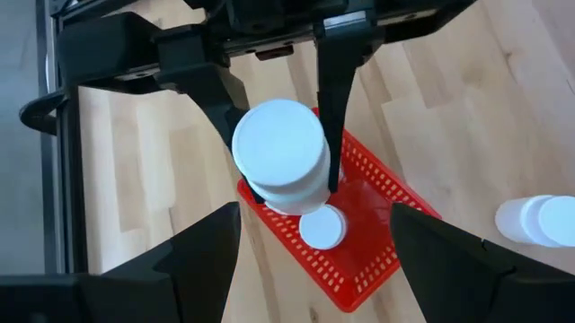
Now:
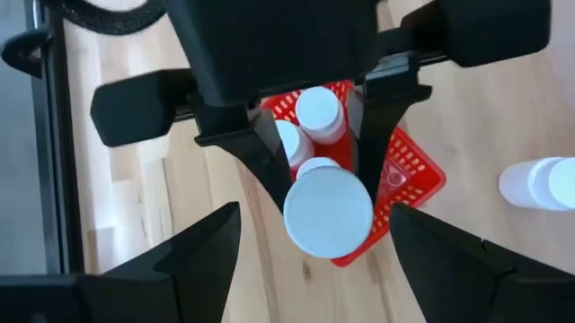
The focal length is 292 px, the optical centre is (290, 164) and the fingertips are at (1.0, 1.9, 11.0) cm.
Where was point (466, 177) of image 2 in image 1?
[463, 214]
